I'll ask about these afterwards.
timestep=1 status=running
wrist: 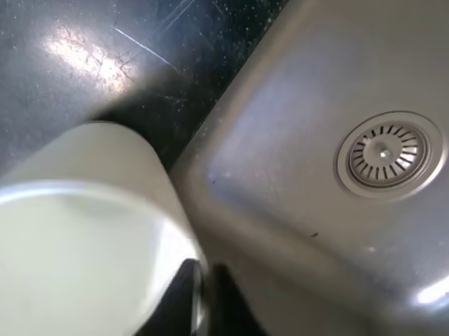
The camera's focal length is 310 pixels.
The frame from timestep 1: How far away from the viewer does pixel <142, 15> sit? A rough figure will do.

about 123 millimeters

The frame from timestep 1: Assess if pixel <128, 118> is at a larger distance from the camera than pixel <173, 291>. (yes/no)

yes

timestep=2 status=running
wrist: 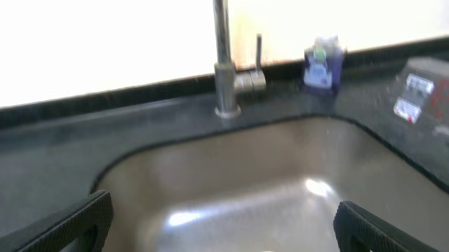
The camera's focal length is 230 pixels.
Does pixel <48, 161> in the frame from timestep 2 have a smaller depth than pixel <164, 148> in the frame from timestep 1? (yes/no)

no

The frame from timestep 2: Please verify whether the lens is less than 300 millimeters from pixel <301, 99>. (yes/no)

no

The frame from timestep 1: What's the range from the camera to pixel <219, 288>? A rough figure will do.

about 81 millimeters

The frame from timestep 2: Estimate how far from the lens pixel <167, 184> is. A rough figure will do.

about 396 millimeters

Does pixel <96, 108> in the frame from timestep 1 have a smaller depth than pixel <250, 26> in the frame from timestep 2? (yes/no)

yes

